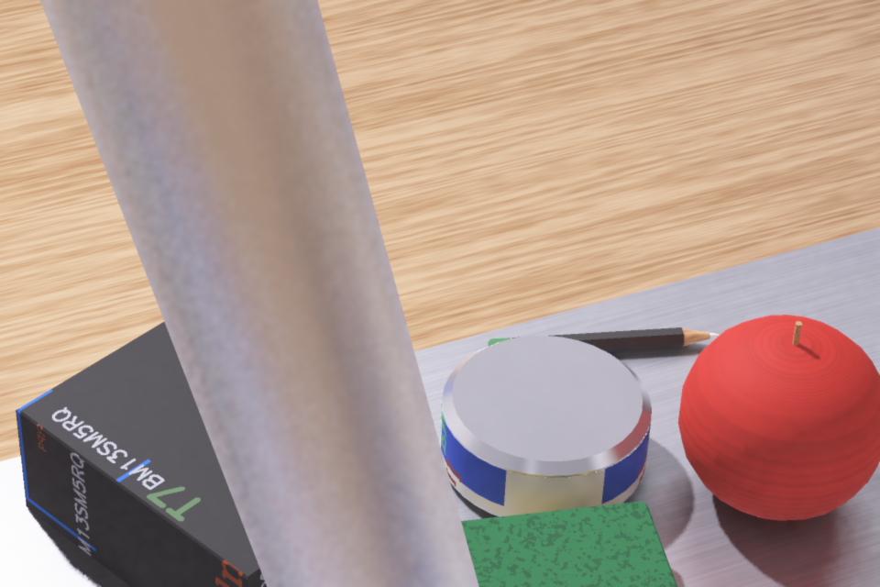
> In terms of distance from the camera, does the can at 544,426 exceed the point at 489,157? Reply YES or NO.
NO.
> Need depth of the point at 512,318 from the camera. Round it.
2.2m.
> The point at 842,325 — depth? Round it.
1.0m.
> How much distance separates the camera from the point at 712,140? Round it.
2.5m.
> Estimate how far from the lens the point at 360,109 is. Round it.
2.5m.
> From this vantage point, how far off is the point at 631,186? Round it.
2.4m.
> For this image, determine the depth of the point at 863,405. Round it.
0.9m.
